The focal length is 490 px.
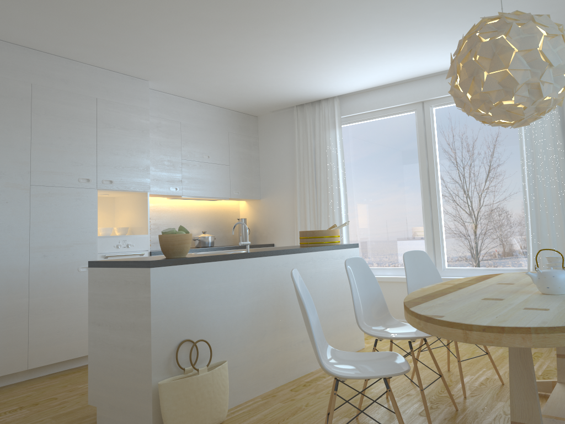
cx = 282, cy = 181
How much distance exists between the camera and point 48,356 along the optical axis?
3958 mm

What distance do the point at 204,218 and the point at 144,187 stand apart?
153 centimetres

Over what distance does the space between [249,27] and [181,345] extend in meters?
2.44

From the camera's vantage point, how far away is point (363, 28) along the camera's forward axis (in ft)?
13.1

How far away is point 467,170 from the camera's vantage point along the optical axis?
16.8 ft

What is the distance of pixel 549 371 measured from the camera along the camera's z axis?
351 cm

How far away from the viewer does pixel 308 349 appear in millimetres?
3768

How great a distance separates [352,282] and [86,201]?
2.63 m

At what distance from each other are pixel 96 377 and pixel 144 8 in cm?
247

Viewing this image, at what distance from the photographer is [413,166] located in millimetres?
5476

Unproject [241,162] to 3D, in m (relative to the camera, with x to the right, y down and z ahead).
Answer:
(-0.54, -0.25, 6.41)

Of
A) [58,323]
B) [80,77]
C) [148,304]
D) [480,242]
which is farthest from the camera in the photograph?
[480,242]

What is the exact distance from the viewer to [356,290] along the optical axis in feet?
9.73

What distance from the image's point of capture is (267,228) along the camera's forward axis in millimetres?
6552

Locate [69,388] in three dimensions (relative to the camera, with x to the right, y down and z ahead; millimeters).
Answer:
(-1568, 1531, 3600)

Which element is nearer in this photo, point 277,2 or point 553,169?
point 277,2

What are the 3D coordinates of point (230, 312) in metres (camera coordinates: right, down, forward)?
(-0.33, 0.84, 3.12)

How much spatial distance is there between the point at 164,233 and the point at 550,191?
3.53 metres

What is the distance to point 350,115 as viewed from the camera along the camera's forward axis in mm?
5937

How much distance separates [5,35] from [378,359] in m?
3.61

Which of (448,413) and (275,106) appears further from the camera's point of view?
(275,106)

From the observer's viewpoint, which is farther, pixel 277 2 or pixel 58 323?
pixel 58 323

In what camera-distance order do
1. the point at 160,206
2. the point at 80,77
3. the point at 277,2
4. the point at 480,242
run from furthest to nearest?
the point at 160,206, the point at 480,242, the point at 80,77, the point at 277,2
